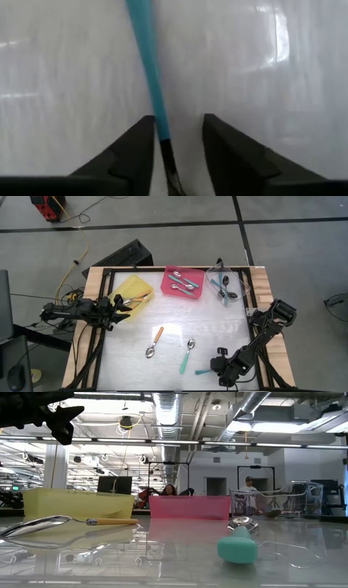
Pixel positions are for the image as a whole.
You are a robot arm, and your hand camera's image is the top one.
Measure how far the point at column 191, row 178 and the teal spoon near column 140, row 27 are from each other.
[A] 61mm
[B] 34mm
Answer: A
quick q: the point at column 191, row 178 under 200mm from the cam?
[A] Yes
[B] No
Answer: A
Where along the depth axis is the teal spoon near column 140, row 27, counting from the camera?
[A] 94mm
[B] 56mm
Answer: A
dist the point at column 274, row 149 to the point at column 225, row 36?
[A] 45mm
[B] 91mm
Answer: A
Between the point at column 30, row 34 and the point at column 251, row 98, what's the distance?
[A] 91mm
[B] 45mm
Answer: A
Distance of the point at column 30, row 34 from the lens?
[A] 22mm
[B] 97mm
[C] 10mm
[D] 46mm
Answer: B
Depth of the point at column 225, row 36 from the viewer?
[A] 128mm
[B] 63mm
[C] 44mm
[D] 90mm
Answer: D
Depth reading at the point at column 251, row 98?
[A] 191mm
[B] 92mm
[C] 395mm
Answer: B
